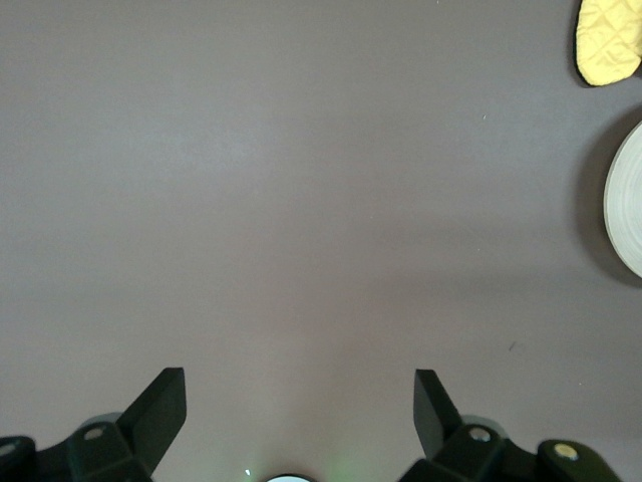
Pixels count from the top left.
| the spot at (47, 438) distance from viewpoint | 703 mm |
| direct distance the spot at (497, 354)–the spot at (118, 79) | 755 mm |
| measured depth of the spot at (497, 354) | 656 mm |
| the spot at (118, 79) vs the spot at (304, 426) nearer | the spot at (118, 79) |
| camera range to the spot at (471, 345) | 654 mm |
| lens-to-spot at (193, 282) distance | 646 mm |
